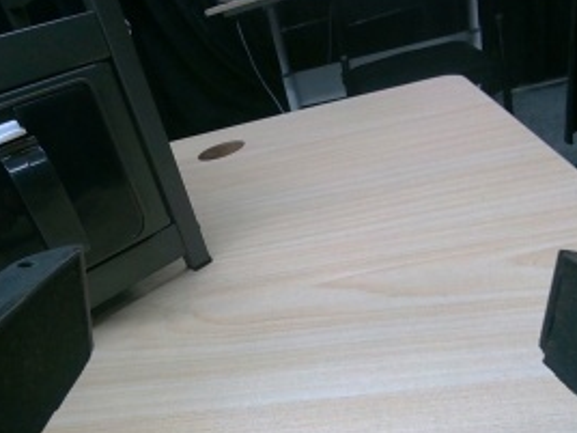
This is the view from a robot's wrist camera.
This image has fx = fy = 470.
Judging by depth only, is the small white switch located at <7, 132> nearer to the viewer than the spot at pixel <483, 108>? yes
